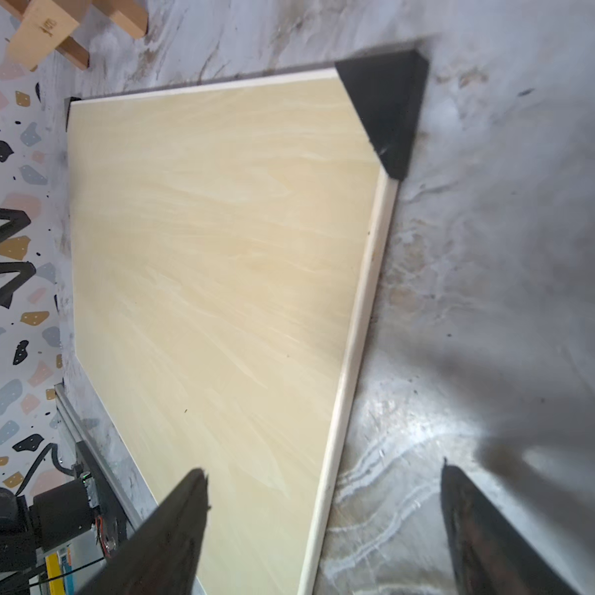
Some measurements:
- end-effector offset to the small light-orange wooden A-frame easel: left by 0.19 m, then up by 0.14 m, then forward by 0.21 m
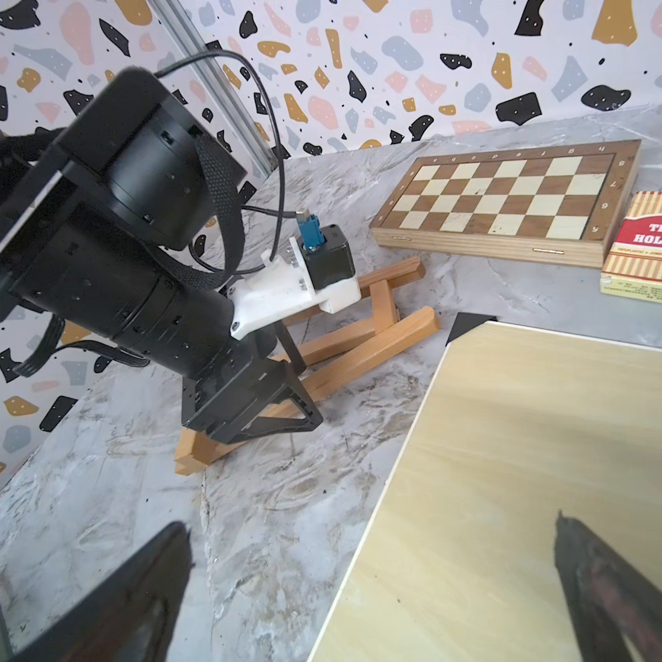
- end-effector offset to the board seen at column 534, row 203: right by 0.14 m, then up by 0.03 m, then forward by 0.29 m
